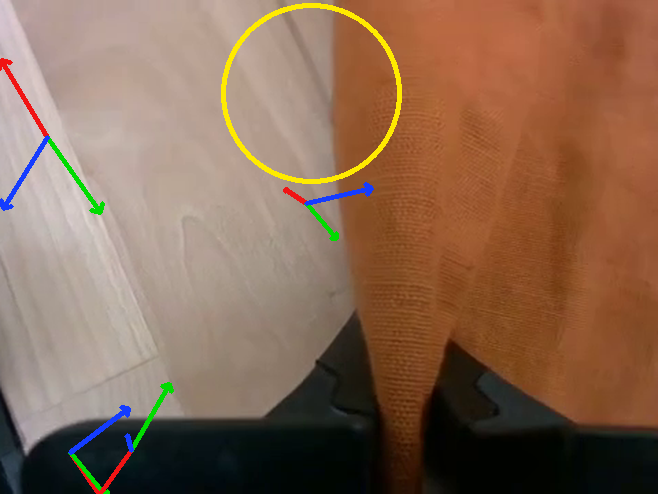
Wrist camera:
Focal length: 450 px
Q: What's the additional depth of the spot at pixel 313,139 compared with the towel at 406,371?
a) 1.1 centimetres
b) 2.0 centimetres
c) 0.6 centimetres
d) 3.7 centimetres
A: d
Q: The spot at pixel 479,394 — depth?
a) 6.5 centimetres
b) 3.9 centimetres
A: a
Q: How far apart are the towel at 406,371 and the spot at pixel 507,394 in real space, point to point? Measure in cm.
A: 1.6 centimetres
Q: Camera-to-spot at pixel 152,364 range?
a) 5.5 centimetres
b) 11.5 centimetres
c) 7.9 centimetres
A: b
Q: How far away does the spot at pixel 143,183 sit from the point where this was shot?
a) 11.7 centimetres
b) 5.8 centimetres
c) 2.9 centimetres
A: a
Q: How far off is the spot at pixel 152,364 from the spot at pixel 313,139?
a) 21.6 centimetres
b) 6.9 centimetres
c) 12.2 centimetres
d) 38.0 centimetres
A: b
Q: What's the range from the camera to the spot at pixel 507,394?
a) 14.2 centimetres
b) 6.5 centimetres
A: b
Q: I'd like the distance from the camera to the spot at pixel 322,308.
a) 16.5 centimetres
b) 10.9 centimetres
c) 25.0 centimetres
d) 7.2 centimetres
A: b
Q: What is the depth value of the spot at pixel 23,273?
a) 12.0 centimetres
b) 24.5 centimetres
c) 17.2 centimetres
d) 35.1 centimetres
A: a
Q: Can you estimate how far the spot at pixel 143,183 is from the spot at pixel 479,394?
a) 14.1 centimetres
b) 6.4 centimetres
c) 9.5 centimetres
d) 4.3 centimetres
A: c
